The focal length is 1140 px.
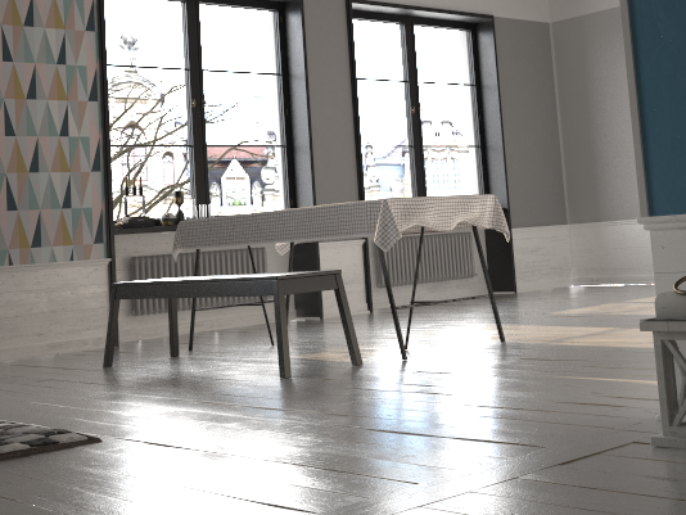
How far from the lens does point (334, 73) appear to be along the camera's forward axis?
367 inches

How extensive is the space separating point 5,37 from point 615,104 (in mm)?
5730

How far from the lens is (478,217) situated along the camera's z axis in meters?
6.03

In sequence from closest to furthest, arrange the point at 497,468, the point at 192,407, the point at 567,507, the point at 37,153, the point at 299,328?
the point at 567,507 → the point at 497,468 → the point at 192,407 → the point at 37,153 → the point at 299,328

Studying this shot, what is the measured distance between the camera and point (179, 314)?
28.4 feet

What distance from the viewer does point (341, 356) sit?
605cm

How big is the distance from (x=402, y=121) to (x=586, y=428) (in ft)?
162

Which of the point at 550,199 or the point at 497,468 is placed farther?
the point at 550,199

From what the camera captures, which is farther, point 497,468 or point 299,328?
point 299,328

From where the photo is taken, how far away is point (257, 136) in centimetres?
4689

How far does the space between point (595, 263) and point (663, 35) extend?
7845mm

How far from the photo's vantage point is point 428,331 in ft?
23.3

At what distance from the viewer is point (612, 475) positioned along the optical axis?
2.71 m

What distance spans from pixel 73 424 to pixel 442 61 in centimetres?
5096

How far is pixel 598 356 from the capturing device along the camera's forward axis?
5095 millimetres

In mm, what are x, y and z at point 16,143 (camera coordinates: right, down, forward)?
(-2140, -756, 7562)

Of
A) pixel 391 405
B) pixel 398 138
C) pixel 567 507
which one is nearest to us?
pixel 567 507

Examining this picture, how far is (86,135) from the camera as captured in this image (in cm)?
788

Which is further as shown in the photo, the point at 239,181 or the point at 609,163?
the point at 239,181

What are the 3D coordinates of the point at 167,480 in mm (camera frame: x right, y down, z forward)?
(-456, 578, 3126)

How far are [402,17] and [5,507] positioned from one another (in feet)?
25.5

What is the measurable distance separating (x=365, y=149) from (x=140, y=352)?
143 ft

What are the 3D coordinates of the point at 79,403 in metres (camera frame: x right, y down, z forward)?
(-1.10, 0.60, 4.95)
